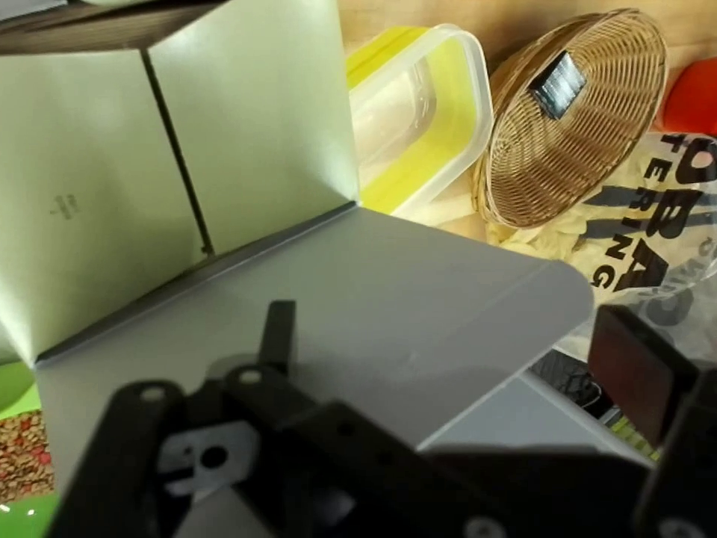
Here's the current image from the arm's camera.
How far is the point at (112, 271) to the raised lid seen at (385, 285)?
Going straight from the point at (112, 271) to the raised lid seen at (385, 285) covers 10.1 centimetres.
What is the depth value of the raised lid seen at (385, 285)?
The raised lid seen at (385, 285) appears at a camera distance of 19.7 centimetres.
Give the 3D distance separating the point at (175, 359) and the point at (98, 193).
The straight-line distance between the point at (175, 359) and the point at (98, 193) is 6.2 centimetres.
